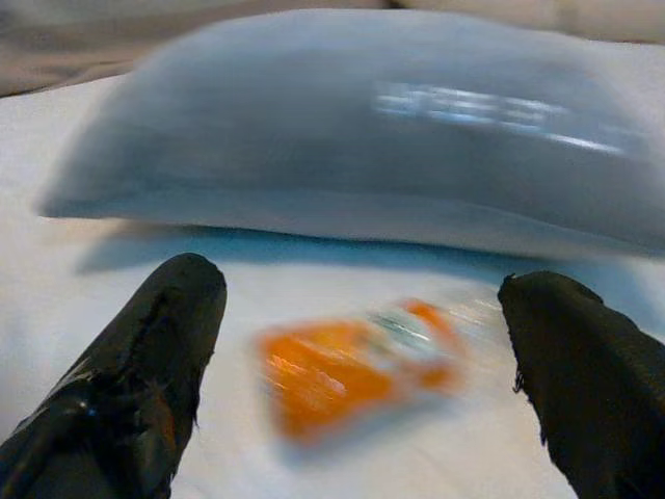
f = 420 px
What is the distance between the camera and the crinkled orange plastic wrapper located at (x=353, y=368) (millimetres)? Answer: 209 mm
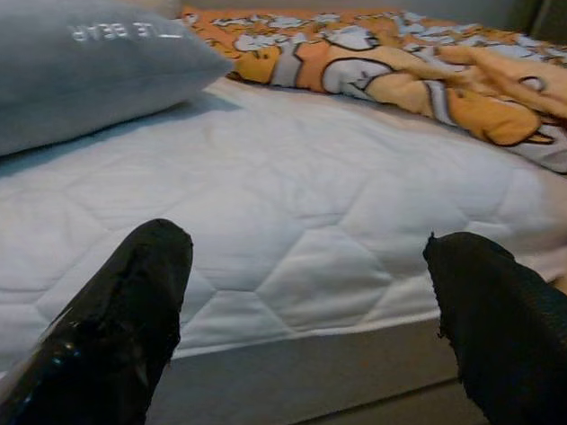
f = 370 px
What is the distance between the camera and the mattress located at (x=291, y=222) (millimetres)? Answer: 347 mm
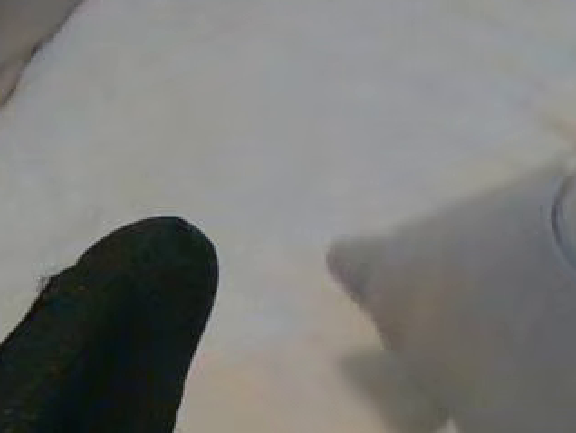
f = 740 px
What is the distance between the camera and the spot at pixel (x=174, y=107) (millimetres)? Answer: 527 mm
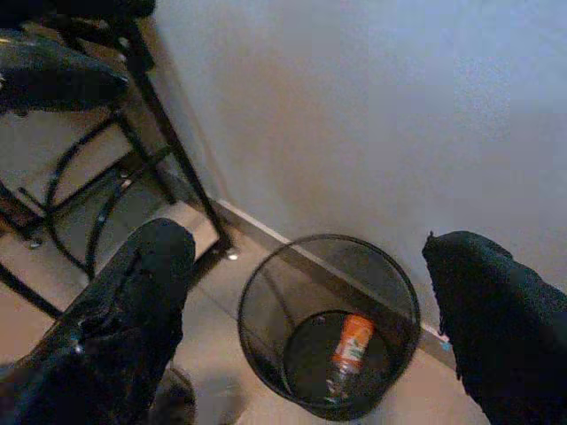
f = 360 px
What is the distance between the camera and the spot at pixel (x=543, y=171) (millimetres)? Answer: 306 mm
